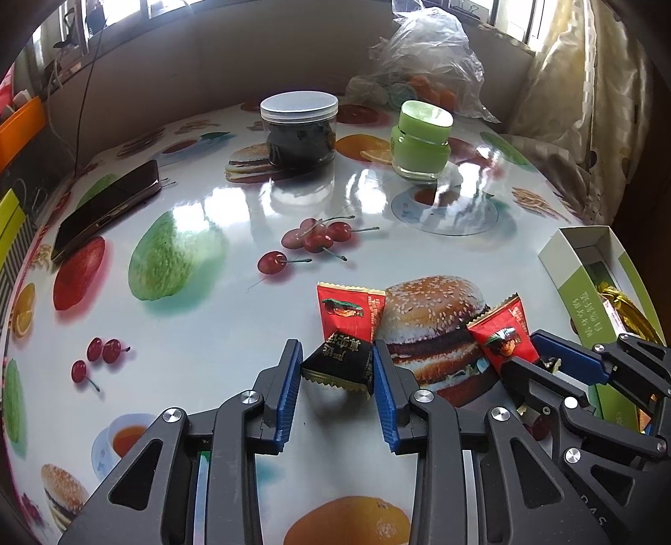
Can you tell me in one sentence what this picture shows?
A robot gripper holds a small red and black packet over a table covered in food pictures, with jars, a phone, a plastic bag and an open green box around it.
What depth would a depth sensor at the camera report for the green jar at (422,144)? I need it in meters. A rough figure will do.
roughly 0.19 m
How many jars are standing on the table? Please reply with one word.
Two
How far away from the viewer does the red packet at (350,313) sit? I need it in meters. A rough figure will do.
roughly 0.12 m
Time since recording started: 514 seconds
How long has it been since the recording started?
It has been 514 seconds since the recording started.
